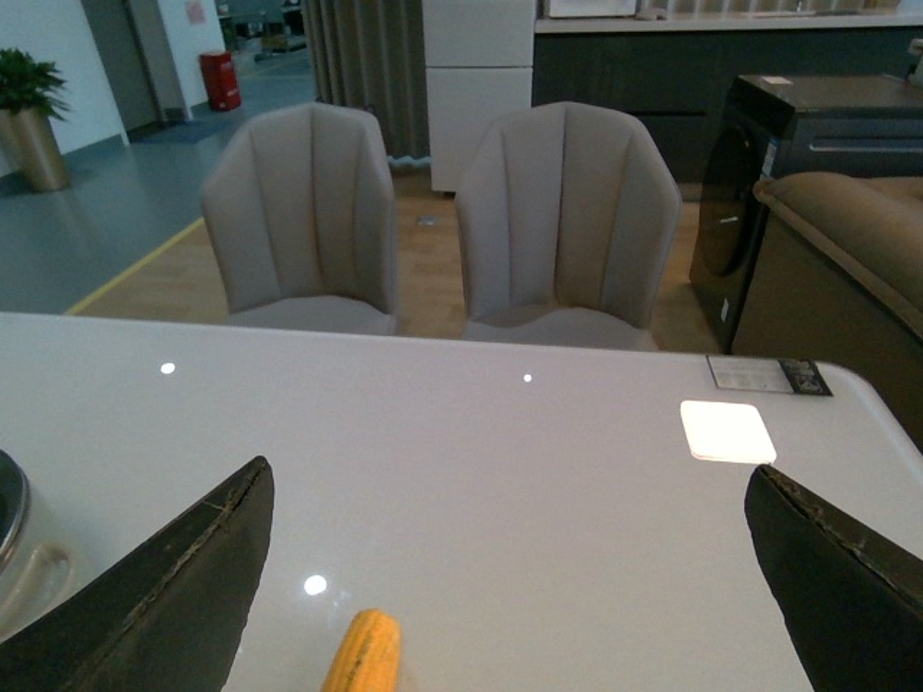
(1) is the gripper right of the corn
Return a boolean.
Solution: true
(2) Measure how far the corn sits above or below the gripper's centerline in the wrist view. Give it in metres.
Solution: down: 0.29 m
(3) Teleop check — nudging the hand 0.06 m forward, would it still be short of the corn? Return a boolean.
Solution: true
